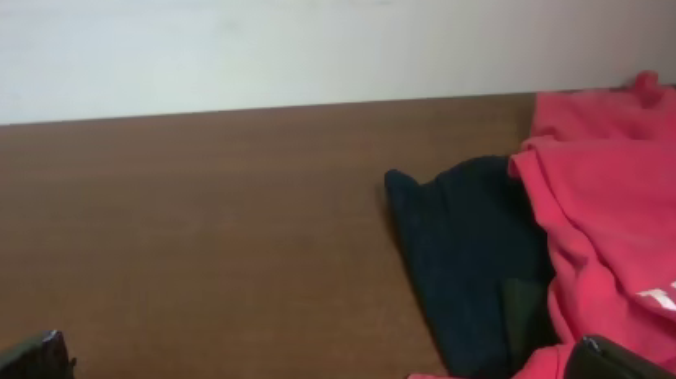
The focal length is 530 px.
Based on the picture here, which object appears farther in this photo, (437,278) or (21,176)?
(21,176)

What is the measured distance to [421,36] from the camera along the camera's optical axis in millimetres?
605

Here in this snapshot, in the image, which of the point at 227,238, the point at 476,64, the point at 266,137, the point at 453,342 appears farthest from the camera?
the point at 476,64

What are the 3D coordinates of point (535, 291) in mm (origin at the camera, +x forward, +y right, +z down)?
(333, 121, 63)

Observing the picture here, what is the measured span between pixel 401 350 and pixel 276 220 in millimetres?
161

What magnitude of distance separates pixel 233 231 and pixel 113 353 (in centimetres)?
13.2

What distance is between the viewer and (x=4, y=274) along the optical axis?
15.07 inches

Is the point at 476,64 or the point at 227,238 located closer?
the point at 227,238

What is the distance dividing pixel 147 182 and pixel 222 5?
0.725 ft

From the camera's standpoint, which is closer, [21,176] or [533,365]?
[533,365]

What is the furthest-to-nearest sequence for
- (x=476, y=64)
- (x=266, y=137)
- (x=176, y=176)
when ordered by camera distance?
(x=476, y=64), (x=266, y=137), (x=176, y=176)

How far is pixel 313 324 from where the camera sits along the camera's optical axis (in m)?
0.330

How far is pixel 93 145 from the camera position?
21.93 inches

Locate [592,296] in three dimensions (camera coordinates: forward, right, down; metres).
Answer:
(0.304, 0.143, 0.060)

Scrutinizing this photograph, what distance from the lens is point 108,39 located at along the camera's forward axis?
58.1 cm

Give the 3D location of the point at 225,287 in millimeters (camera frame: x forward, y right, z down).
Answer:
(362, -77, 67)

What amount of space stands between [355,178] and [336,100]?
0.189 meters

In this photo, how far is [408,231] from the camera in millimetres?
391

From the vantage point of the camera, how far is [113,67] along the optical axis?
59.7 cm

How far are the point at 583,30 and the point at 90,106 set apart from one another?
0.590 m

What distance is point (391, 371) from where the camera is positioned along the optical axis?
0.980 feet

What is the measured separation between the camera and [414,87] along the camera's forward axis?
25.09 inches

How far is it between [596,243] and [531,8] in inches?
13.93
